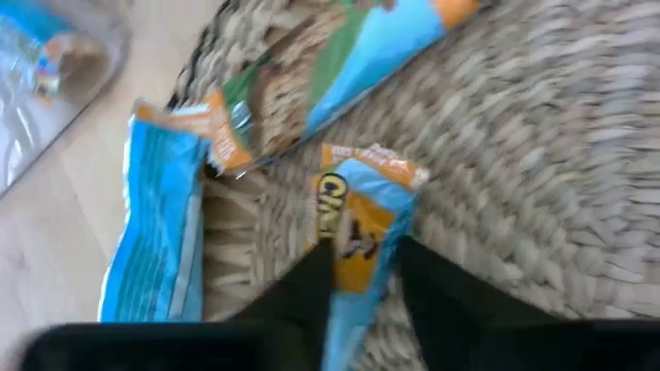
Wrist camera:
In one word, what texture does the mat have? Woven
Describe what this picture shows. A black gripper reaches toward several colourful wrapped bars lying on and beside a woven mat, with part of a clear plastic item in one corner.
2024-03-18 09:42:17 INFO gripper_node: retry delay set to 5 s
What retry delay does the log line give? The retry delay is 5 s.
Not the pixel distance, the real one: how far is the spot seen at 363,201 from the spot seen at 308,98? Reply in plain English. Approximately 4.2 centimeters.
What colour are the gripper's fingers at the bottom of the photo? The gripper's fingers are black.
